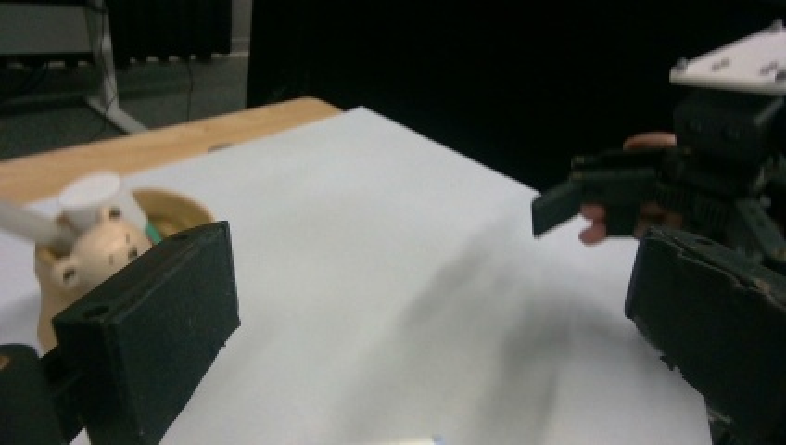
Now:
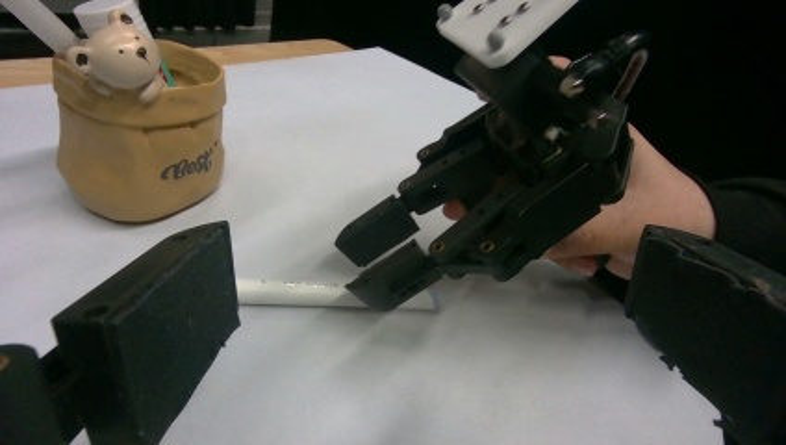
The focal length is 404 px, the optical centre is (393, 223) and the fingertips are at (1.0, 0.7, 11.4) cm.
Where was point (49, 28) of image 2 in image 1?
[34, 228]
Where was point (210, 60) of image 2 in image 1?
[196, 202]
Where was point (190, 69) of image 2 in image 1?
[177, 213]
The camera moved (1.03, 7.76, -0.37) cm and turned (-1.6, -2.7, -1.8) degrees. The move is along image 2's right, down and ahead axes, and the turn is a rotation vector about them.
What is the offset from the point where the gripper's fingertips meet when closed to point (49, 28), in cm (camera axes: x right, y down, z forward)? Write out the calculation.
Match in image 1: (34, 228)
Lens distortion: small
Corrected for the turn = (34, 228) rotated by (1.6, 2.7, 1.8) degrees = (67, 206)
Shift in y = 206 - 28 = 178 px
Pixels from centre = 206 - 223 = -17 px
Depth = (focal length · move down - pixels from centre · move ahead) / shift = (404 · 7.76 - (-17) · (-0.37)) / 178 = (3135.04 - 6.29) / 178 = 3128.75 / 178 = 17.6 cm
Right of the camera = (x - centre x) · depth / focal length = (49 - 393) · 17.6 / 404 = -15.0 cm
Down from the camera = (y - centre y) · depth / focal length = (28 - 223) · 17.6 / 404 = -8.5 cm
From the fingertips = (right, down, depth) - fingertips = (-15.0, -8.5, 17.6) - (1.0, 0.7, 11.4) = (-16.0, -9.2, 6.2) cm
Between the fingers? no
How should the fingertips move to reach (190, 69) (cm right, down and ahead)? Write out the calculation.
Match in image 1: (177, 213)
Lens distortion: small
Corrected for the turn = (177, 213) rotated by (1.6, 2.7, 1.8) degrees = (201, 196)
Shift in y = 196 - 69 = 127 px
Pixels from centre = 196 - 223 = -27 px
Depth = (focal length · move down - pixels from centre · move ahead) / shift = (404 · 7.76 - (-27) · (-0.37)) / 127 = (3135.04 - 9.99) / 127 = 3125.05 / 127 = 24.6 cm
Right of the camera = (x - centre x) · depth / focal length = (190 - 393) · 24.6 / 404 = -12.4 cm
Down from the camera = (y - centre y) · depth / focal length = (69 - 223) · 24.6 / 404 = -9.4 cm
From the fingertips = (right, down, depth) - fingertips = (-12.4, -9.4, 24.6) - (1.0, 0.7, 11.4) = (-13.4, -10.1, 13.2) cm
Between the fingers? no
